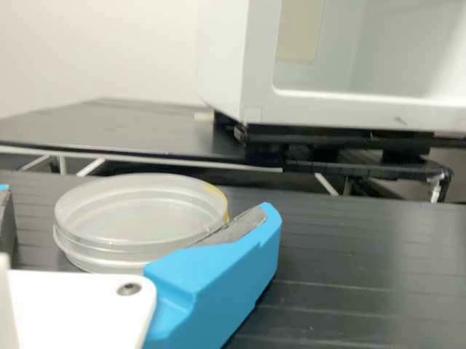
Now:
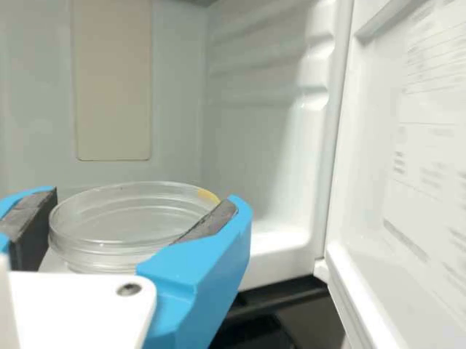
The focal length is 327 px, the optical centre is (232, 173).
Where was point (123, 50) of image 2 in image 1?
out of view
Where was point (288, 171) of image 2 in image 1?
[457, 49]
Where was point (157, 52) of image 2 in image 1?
out of view
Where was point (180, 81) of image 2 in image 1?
out of view
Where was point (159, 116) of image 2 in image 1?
[332, 15]
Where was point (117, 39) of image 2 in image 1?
out of view
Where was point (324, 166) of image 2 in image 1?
out of view
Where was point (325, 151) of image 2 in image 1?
out of view
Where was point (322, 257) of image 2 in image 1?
out of view
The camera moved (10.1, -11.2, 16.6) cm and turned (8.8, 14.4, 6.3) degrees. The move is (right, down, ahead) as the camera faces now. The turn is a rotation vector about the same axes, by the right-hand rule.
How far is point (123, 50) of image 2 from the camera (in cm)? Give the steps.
Match in image 1: out of view, so can't triangulate
Estimated depth ≈ 43.0 cm
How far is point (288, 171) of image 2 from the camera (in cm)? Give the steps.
Match in image 1: (457, 49)
Lens distortion: small
Corrected for the turn = (457, 49) rotated by (-8.8, -14.4, -6.3) degrees = (336, 99)
Parallax in y = 99 − 171 = -72 px
Pixels from centre = 99 − 173 = -74 px
Depth = (focal length × move down − pixels from centre × move ahead) ÷ parallax = (327 × (-11.2) − (-74) × 16.6) ÷ (-72) = (-3662.4 − (-1228.4)) ÷ (-72) = -2434 ÷ (-72) = 33.8 cm
